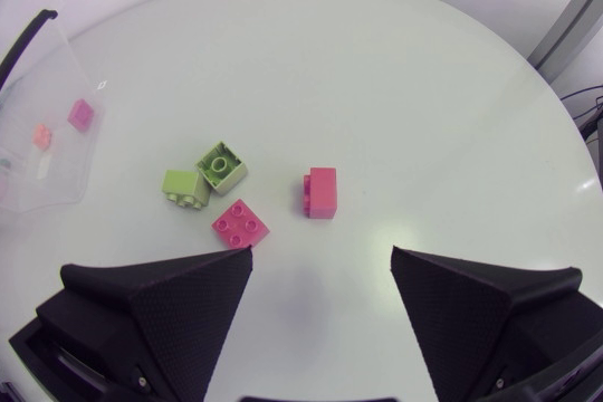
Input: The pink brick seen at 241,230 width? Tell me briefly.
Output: 3.4 cm or so.
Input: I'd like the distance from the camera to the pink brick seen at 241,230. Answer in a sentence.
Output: The depth is 17.9 cm.
